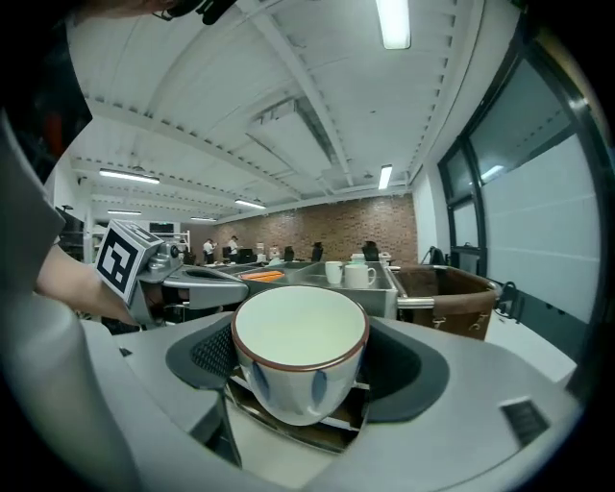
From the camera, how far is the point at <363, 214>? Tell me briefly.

Roughly 4.04 m from the viewpoint.

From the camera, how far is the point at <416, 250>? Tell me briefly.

Roughly 3.46 m from the viewpoint.

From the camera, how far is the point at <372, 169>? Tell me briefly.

Roughly 3.13 m from the viewpoint.

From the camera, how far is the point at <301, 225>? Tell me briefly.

Roughly 4.86 m from the viewpoint.

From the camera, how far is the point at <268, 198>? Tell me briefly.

Roughly 4.77 m from the viewpoint.

